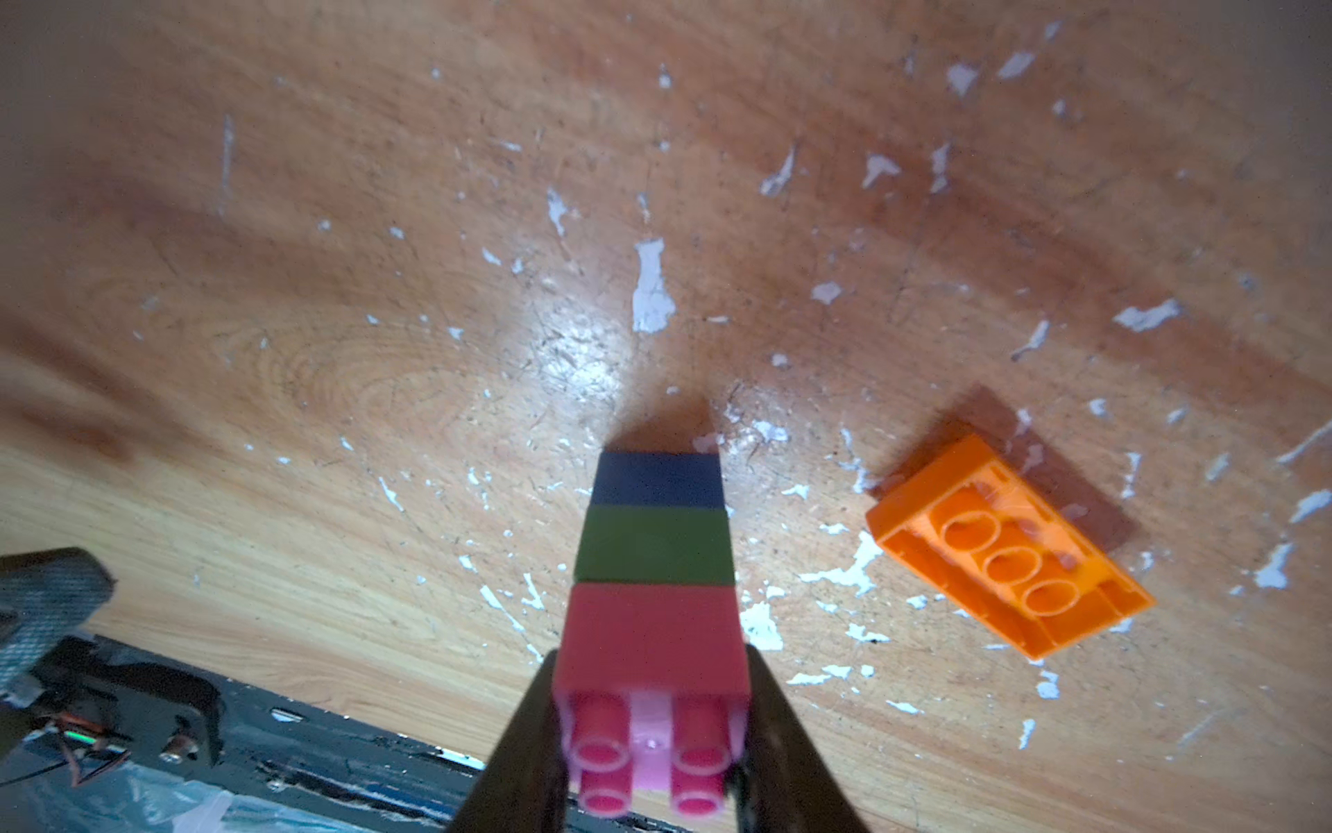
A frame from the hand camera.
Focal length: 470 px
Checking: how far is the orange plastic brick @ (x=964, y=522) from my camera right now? Approx. 11.2 centimeters
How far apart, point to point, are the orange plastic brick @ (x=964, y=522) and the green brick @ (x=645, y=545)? Approx. 7.9 centimeters
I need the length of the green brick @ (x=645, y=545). Approx. 3.0 centimeters
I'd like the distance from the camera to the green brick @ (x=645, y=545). Approx. 9.4 centimeters
